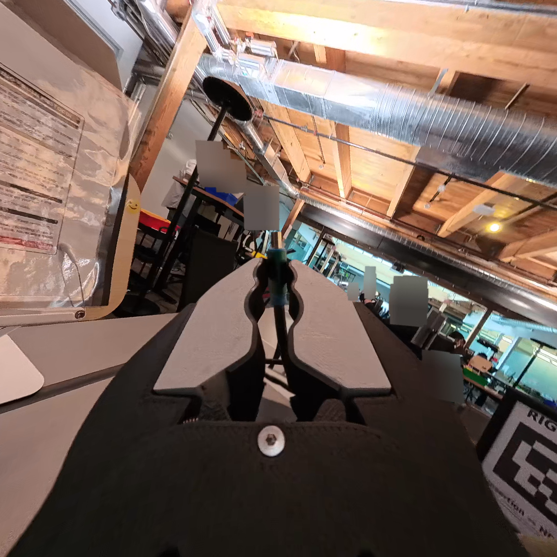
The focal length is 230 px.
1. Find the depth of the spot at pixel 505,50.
154 cm
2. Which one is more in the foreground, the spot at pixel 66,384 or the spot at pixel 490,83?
the spot at pixel 66,384
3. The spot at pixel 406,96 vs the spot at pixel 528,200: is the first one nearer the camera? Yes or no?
yes
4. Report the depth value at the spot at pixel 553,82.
156 cm
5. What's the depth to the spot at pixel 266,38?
271 cm
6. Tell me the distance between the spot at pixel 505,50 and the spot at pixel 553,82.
39 cm
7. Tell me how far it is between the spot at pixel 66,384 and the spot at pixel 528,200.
414 cm
